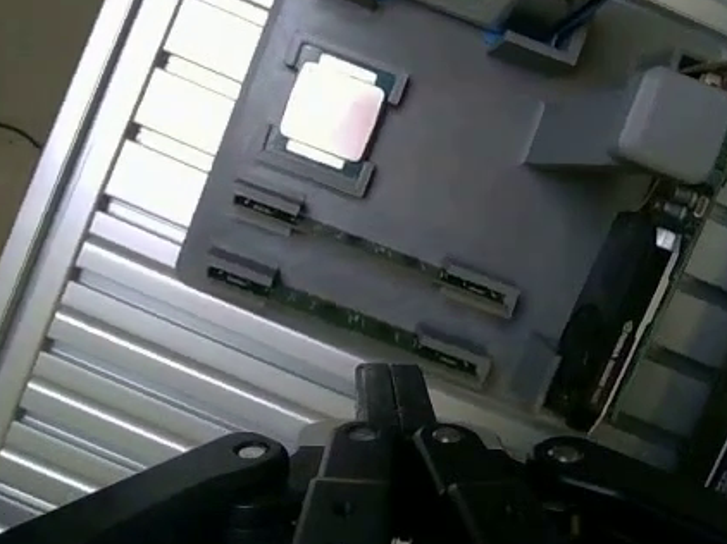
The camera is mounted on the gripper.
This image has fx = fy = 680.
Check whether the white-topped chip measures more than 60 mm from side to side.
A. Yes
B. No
B

